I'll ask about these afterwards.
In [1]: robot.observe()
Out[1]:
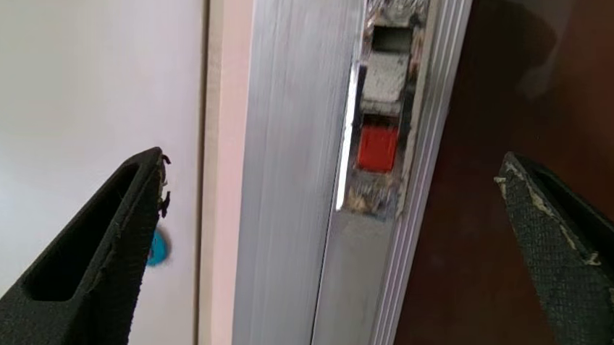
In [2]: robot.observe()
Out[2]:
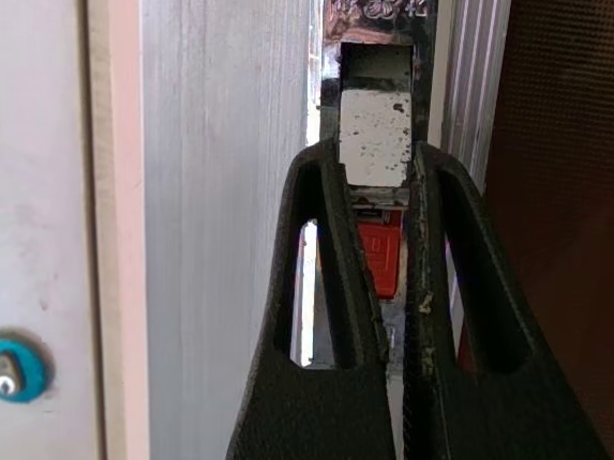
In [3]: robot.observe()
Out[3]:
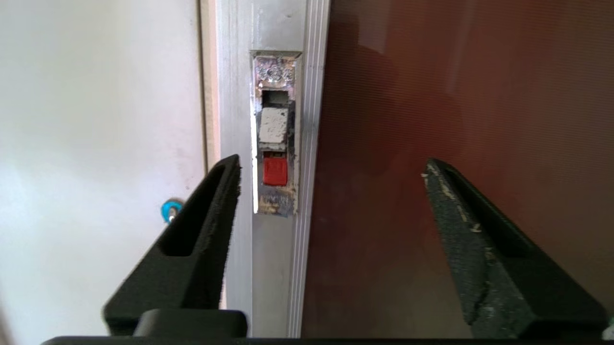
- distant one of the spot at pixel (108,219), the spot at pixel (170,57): The spot at pixel (108,219).
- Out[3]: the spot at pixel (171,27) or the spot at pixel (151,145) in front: The spot at pixel (171,27).
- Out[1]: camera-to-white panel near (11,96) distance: 49.8cm.
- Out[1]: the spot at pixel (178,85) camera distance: 44.6cm.
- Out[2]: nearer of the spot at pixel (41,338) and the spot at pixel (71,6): The spot at pixel (71,6).
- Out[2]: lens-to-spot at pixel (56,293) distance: 45.6cm.
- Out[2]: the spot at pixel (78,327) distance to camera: 46.3cm.
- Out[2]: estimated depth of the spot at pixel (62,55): 39.8cm.
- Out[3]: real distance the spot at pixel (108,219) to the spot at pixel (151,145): 18.0cm.
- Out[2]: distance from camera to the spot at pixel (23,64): 40.4cm.
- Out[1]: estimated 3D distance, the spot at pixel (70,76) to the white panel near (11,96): 8.3cm.
